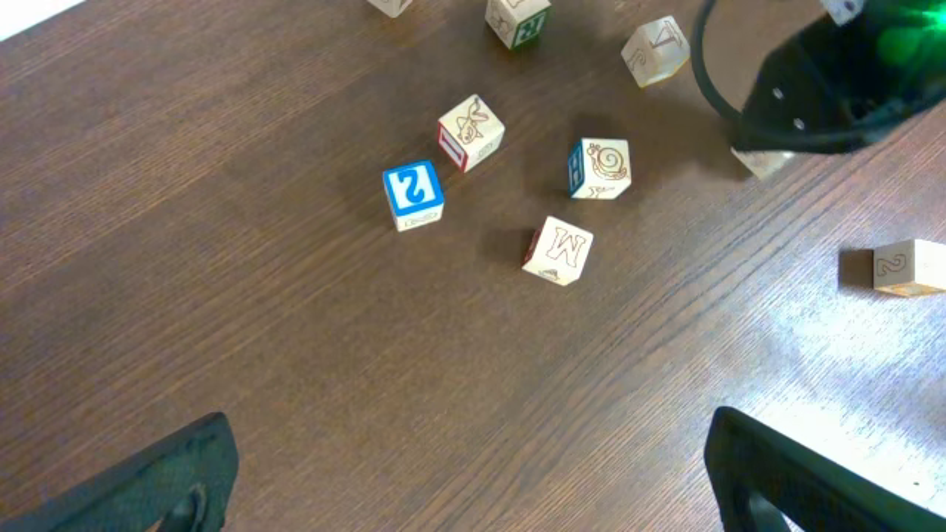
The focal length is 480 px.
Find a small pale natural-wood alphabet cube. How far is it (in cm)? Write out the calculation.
Location: (559, 249)
Opposite edges: (533, 241), (584, 262)
Apparent size = √((584 - 533)² + (262 - 241)²) = 55 px
True size ≈ 3.3 cm
Depth = focal length × true size / apparent size = 480 × 3.3 / 55 = 28.8 cm
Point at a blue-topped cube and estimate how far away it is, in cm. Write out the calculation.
Location: (411, 185)
Opposite edges: (388, 202), (439, 187)
Apparent size = √((439 - 388)² + (202 - 187)²) = 53 px
True size ≈ 3.1 cm
Depth = focal length × true size / apparent size = 480 × 3.1 / 53 = 28.1 cm
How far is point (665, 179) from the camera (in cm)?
33.7
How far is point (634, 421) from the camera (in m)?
0.30
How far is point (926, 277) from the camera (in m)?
0.31
